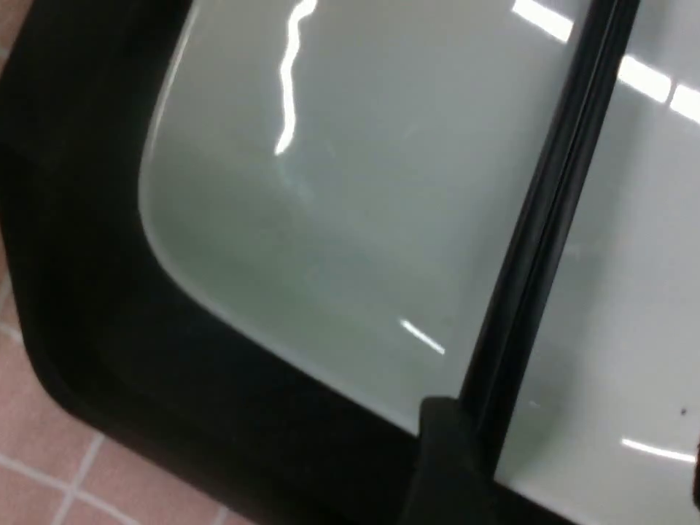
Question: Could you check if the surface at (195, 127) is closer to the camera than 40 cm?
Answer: Yes.

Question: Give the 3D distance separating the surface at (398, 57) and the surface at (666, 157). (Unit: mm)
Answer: 76 mm.

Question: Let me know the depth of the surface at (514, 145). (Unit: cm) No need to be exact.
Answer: 18 cm.

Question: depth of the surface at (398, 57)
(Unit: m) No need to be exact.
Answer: 0.18 m.

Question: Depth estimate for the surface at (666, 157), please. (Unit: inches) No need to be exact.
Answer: 7 in.

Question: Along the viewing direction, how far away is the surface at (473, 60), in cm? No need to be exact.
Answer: 18 cm.

